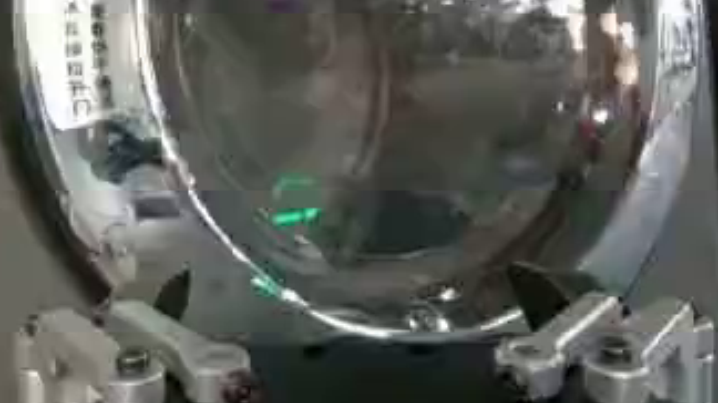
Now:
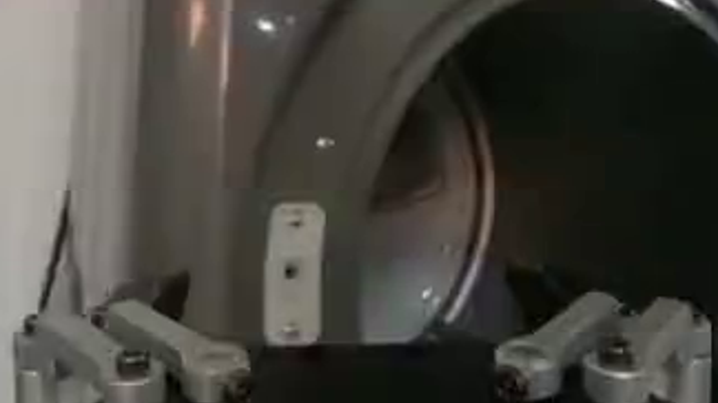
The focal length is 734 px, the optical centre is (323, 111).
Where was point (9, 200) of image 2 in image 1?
out of view
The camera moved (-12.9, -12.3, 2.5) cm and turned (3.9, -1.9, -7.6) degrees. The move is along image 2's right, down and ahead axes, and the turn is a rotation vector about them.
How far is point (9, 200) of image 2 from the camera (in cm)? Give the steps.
Same point in image 1: out of view, so can't triangulate
Depth by eye ~ 109.5 cm
